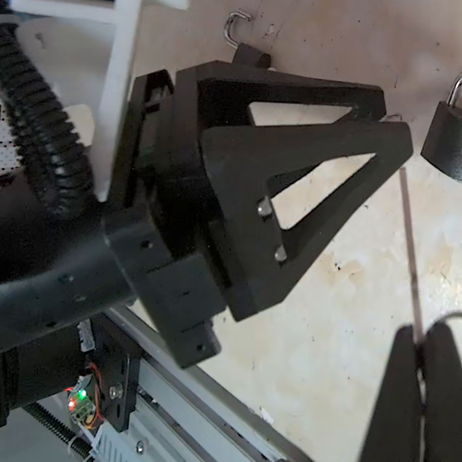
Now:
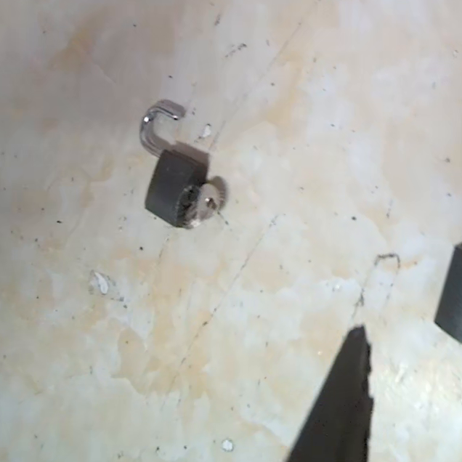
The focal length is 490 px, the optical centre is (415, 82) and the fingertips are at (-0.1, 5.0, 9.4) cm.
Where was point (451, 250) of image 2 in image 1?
[436, 108]
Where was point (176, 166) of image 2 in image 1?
[248, 55]
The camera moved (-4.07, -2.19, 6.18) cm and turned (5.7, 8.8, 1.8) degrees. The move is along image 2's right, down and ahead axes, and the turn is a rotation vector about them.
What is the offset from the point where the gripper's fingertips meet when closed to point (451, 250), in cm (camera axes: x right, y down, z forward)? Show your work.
In image 1: (436, 108)
Lens distortion: small, but non-square pixels can throw off triangulation
Depth ~ 19.1 cm
Right of the camera ~ 1.4 cm
Down from the camera ~ 6.2 cm
Offset = (right, down, depth) - fingertips = (1.4, 6.2, 19.1) - (-0.1, 5.0, 9.4) = (1.5, 1.2, 9.7) cm
Is that point where the fingertips would close? no
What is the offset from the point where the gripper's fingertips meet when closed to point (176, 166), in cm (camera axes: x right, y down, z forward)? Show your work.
In image 1: (248, 55)
Lens distortion: small, but non-square pixels can throw off triangulation
Depth ~ 25.7 cm
Right of the camera ~ -12.6 cm
Down from the camera ~ 4.2 cm
Offset = (right, down, depth) - fingertips = (-12.6, 4.2, 25.7) - (-0.1, 5.0, 9.4) = (-12.5, -0.8, 16.3) cm
Is that point where the fingertips would close? no
